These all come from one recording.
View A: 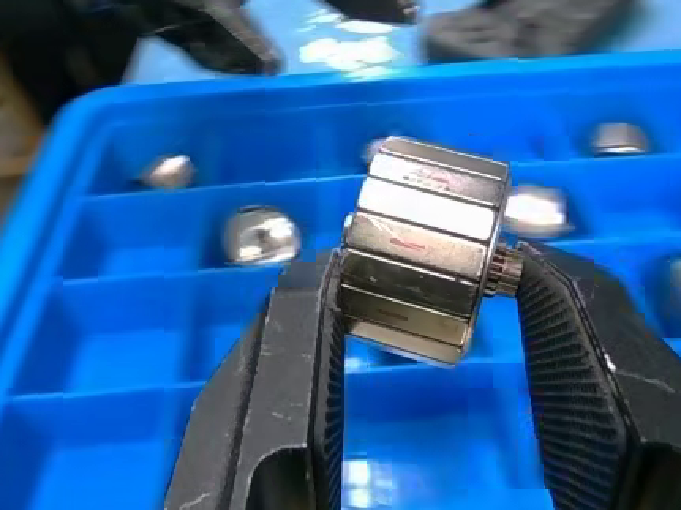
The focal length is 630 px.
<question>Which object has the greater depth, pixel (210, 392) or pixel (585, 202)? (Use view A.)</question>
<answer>pixel (585, 202)</answer>
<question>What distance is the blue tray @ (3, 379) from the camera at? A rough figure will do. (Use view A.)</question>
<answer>around 19 cm</answer>
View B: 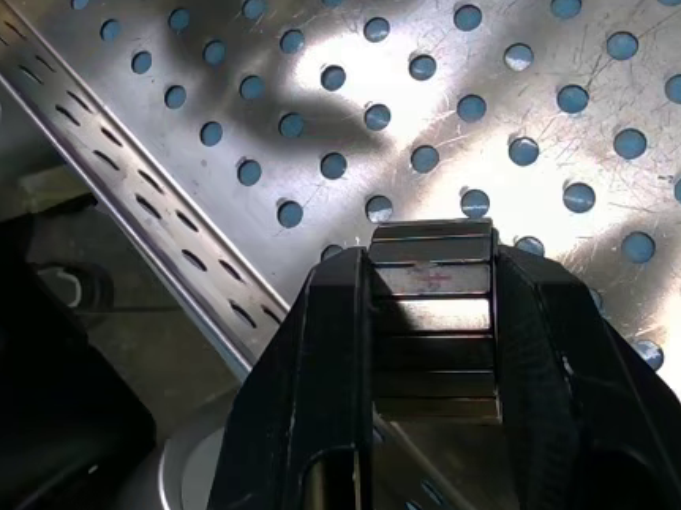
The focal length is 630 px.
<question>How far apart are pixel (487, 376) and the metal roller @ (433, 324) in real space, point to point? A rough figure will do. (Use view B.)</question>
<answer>around 1 cm</answer>
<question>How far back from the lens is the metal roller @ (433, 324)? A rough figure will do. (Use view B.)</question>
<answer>around 9 cm</answer>
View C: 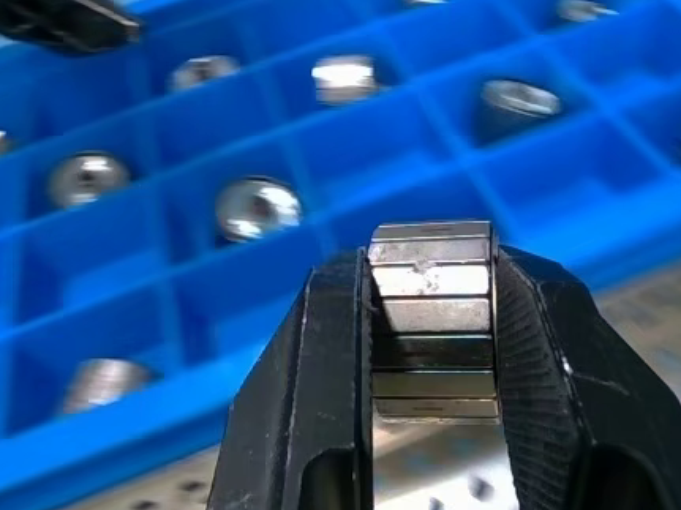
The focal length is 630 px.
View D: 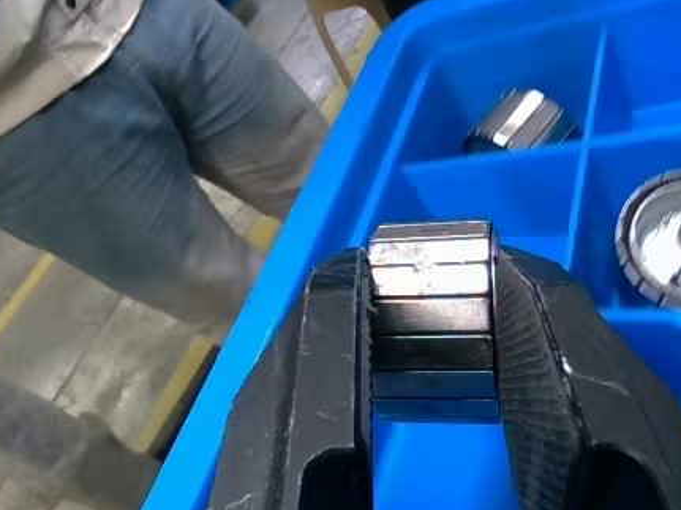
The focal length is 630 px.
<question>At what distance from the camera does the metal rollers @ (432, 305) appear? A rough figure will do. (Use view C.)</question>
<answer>around 9 cm</answer>
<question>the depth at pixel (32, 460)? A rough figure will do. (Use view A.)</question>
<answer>around 19 cm</answer>
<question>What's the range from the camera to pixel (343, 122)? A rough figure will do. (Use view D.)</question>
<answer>around 18 cm</answer>
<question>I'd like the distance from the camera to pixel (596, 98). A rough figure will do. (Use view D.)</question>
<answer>around 16 cm</answer>
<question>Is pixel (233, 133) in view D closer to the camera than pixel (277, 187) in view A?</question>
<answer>no</answer>
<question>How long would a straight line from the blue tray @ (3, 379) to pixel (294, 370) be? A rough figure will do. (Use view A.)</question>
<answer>around 16 cm</answer>
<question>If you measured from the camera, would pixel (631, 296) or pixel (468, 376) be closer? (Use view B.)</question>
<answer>pixel (468, 376)</answer>
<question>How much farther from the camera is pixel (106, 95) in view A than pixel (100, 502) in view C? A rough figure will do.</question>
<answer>12 cm</answer>
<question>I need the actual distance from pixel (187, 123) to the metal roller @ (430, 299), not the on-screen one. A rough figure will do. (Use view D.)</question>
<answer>around 69 cm</answer>
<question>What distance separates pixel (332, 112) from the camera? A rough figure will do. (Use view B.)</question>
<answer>around 15 cm</answer>
